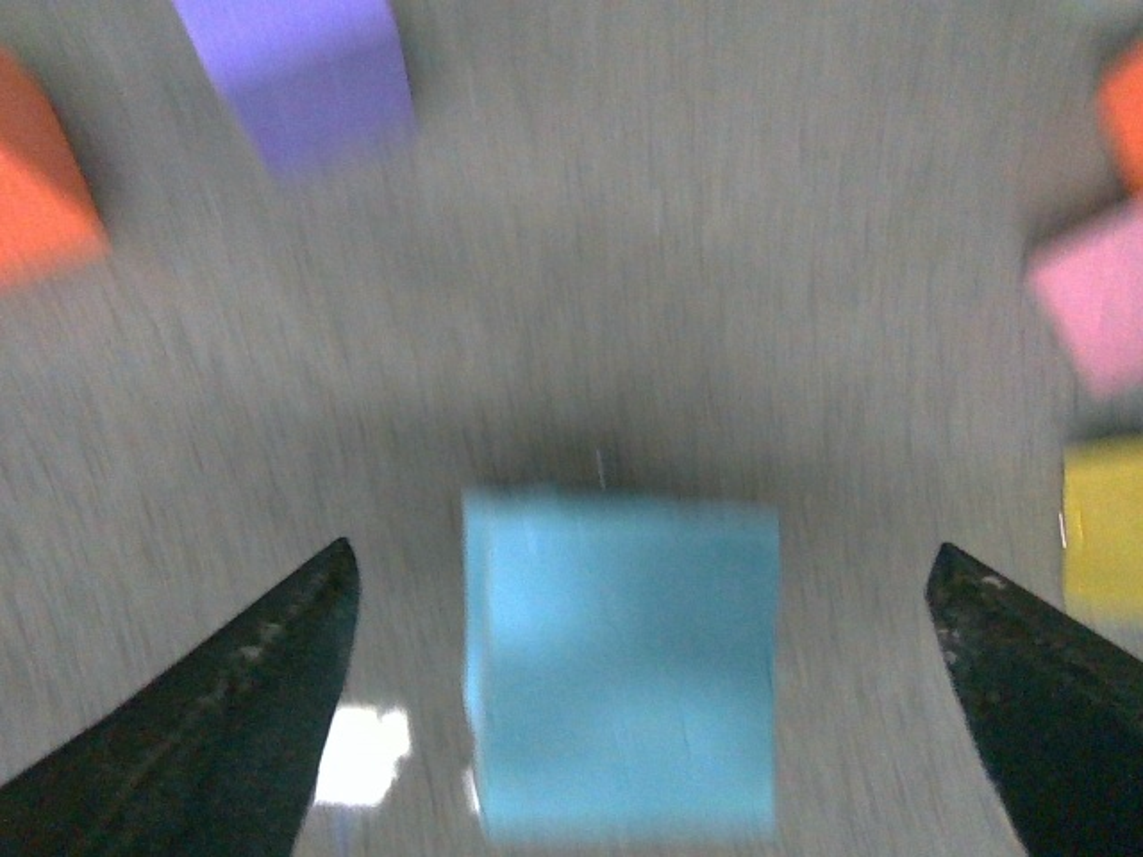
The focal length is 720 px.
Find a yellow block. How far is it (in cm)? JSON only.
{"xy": [1101, 472], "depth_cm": 29.1}
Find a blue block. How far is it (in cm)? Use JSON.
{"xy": [625, 611], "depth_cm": 14.5}
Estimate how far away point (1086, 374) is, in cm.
31.0
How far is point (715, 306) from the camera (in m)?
0.293
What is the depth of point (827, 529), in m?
0.280
